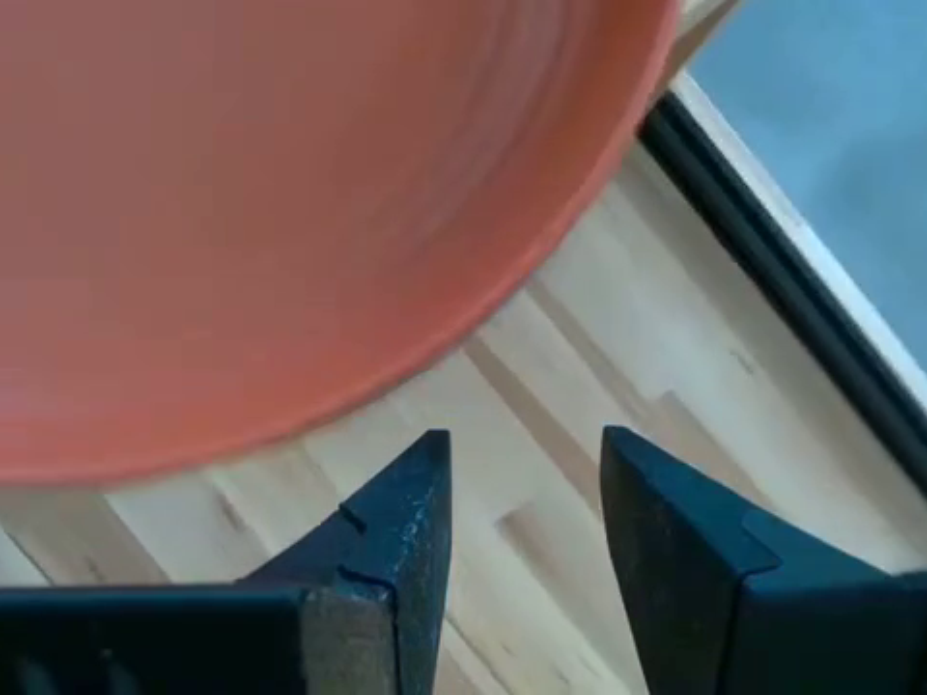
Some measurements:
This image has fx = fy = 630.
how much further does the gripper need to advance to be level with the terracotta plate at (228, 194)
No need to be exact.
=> ~1 inch
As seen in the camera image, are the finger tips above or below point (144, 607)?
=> Above
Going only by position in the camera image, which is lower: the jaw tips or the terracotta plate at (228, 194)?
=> The jaw tips
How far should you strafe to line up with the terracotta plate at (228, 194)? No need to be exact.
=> Left 2 inches
